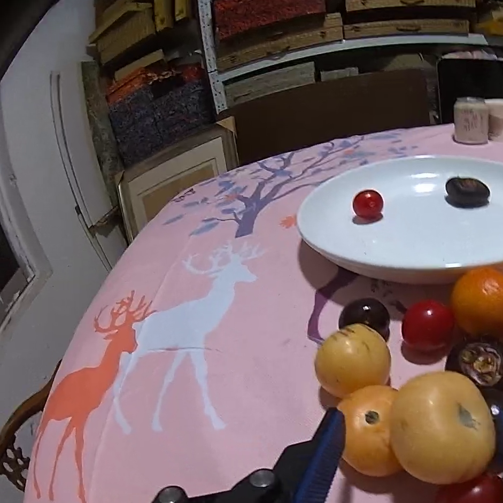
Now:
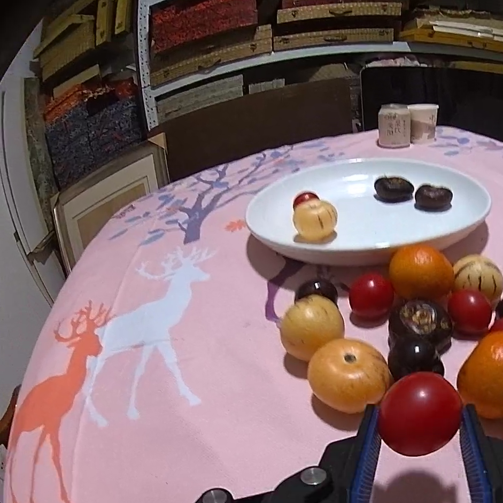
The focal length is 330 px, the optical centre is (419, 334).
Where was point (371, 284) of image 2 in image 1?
[428, 314]
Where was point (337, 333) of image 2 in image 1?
[377, 376]
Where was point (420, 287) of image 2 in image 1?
[486, 322]
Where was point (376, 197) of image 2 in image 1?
[447, 200]
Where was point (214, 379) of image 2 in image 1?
[241, 403]
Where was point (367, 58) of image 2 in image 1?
[443, 49]
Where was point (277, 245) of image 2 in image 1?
[328, 253]
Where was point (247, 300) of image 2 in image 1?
[291, 312]
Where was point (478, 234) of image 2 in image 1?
out of view
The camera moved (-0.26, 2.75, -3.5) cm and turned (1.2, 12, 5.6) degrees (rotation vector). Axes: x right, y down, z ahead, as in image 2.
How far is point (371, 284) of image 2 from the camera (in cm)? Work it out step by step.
Match in image 1: (428, 314)
Lens distortion: small
With the camera's turn undone = (428, 314) rotated by (-1.2, -12, -5.6) degrees = (357, 323)
Disparity in y = 323 - 284 = 39 px
Pixels from centre = 323 - 334 = -11 px
Depth = (focal length × move down - pixels from centre × move ahead) / disparity = (330 × 2.75 - (-11) × (-3.5)) / 39 = (907.5 - 38.5) / 39 = 869 / 39 = 22.3 cm
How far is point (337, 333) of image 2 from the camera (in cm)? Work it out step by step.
Match in image 1: (377, 376)
Lens distortion: small
With the camera's turn undone = (377, 376) rotated by (-1.2, -12, -5.6) degrees = (309, 393)
Disparity in y = 393 - 333 = 60 px
Pixels from centre = 393 - 334 = 59 px
Depth = (focal length × move down - pixels from centre × move ahead) / disparity = (330 × 2.75 - 59 × (-3.5)) / 60 = (907.5 - (-206.5)) / 60 = 1114 / 60 = 18.6 cm
